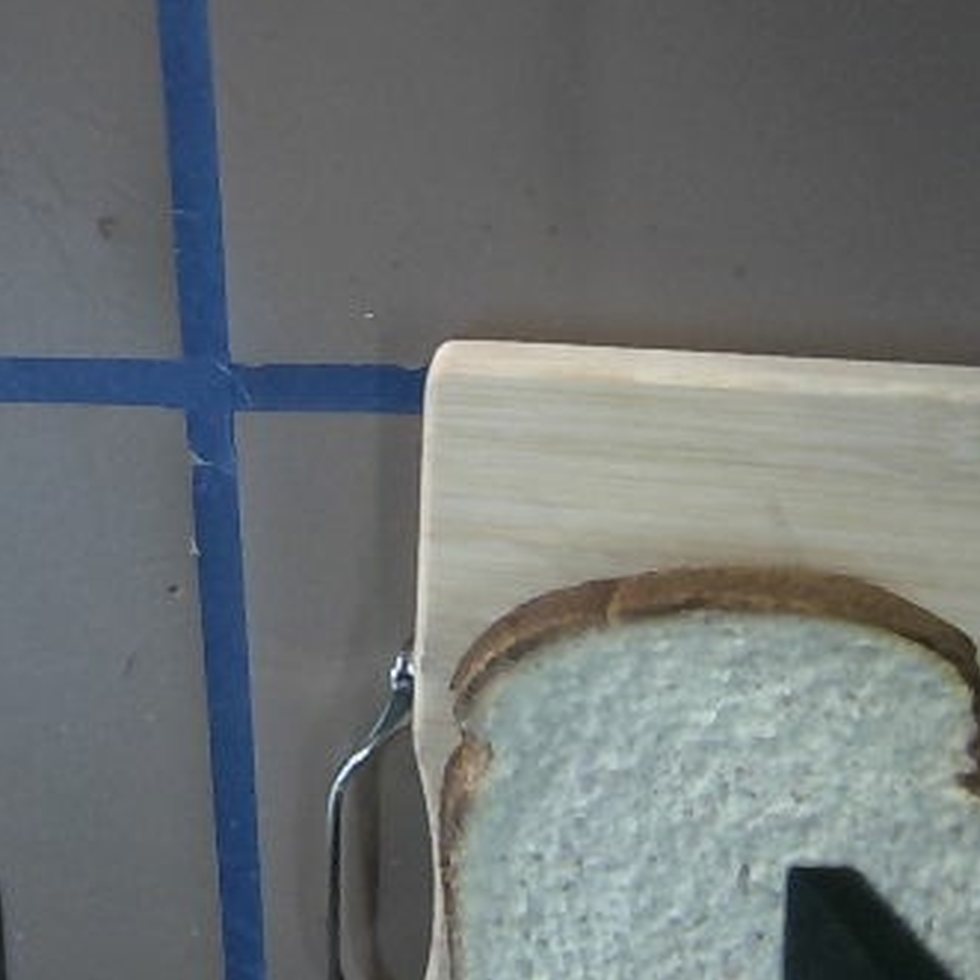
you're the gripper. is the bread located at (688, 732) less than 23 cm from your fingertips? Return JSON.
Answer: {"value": true}
